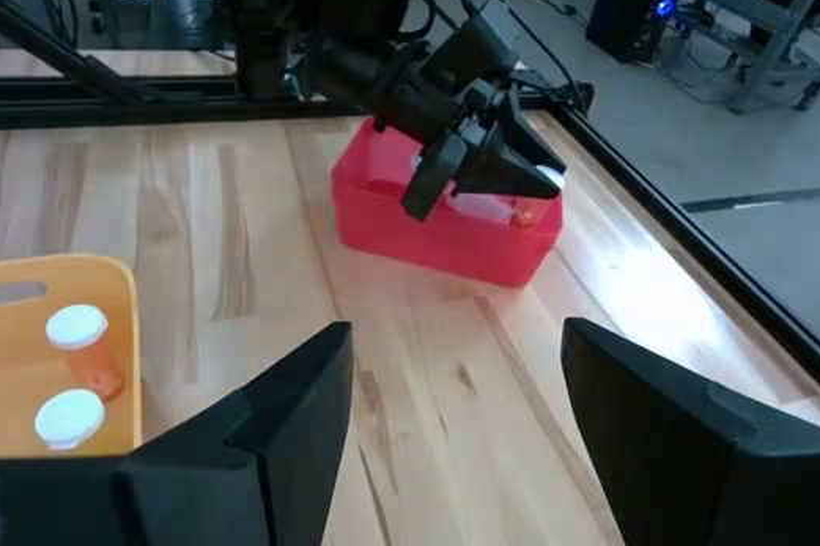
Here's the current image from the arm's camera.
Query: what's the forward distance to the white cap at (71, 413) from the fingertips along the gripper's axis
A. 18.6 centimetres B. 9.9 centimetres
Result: B. 9.9 centimetres
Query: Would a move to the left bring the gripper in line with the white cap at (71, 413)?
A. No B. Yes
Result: B. Yes
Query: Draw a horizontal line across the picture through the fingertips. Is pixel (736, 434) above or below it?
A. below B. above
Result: A. below
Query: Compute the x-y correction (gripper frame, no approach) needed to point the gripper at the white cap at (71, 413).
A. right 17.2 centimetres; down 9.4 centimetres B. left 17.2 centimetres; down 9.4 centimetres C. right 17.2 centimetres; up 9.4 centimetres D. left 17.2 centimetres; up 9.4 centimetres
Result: B. left 17.2 centimetres; down 9.4 centimetres
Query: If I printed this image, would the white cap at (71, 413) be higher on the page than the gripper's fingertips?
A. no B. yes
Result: A. no
